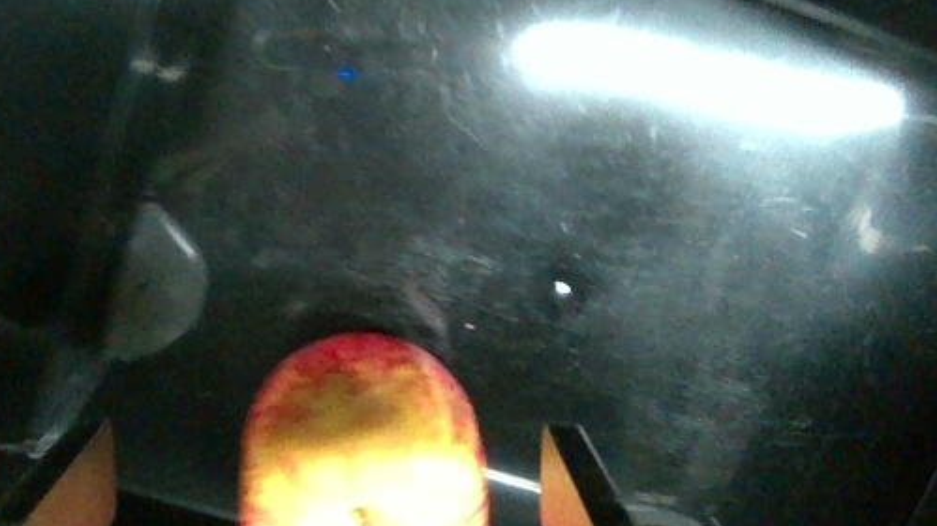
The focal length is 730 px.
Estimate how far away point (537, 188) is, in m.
0.227
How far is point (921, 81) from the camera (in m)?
0.222
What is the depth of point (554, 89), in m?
0.221
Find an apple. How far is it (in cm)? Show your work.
Location: (361, 472)
Edges: (241, 481), (485, 481)
Apparent size = 485 - 241 = 244 px
Real size ≈ 6.2 cm
Distance from the camera = focal length · real size / apparent size = 730 · 6.2 / 244 = 18.5 cm
